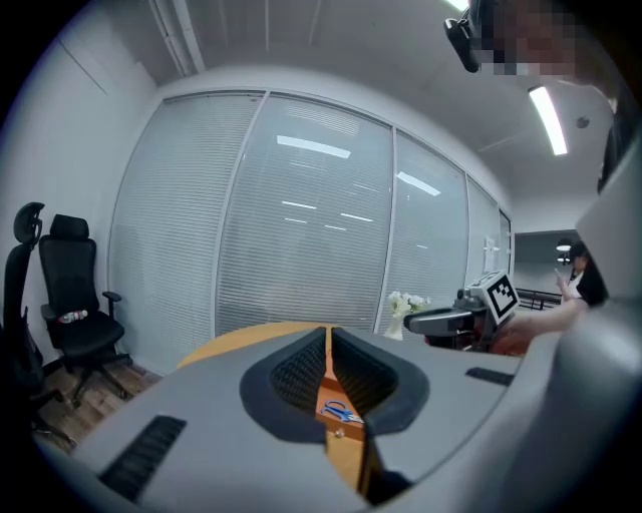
Input: How do point [441, 239] and point [263, 313] compare, which is closer to the camera? Tell me briefly.
Output: Point [263, 313], it seems.
Input: Is point [412, 145] farther from the camera than point [328, 324], or is it the other way around? Tell me briefly.
Output: Probably point [412, 145].
Input: If I'm looking through this camera, how far away is point [300, 283]? Tell me briefly.
Output: I'd say 90.1 cm.
Input: Which is the closer of the two, point [207, 355] or point [183, 229]? Tell me briefly.
Output: Point [207, 355] is closest.
